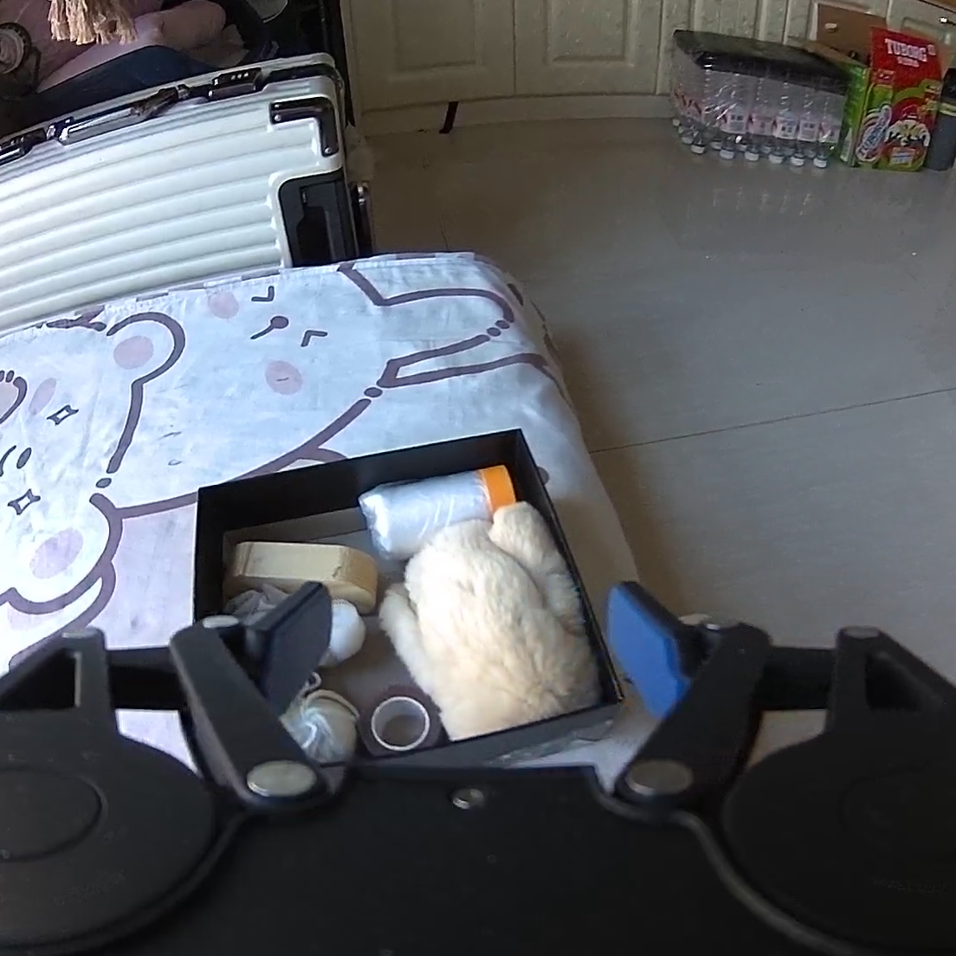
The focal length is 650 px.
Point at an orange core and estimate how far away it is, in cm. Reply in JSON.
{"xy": [427, 510], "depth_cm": 36.7}
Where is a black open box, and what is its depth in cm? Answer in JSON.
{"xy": [361, 468], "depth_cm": 37.5}
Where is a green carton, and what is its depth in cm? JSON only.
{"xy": [891, 111], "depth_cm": 116.3}
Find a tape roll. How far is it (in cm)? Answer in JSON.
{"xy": [401, 721], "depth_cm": 30.9}
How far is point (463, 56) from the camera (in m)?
1.238
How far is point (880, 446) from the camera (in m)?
0.683
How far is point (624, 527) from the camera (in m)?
0.621
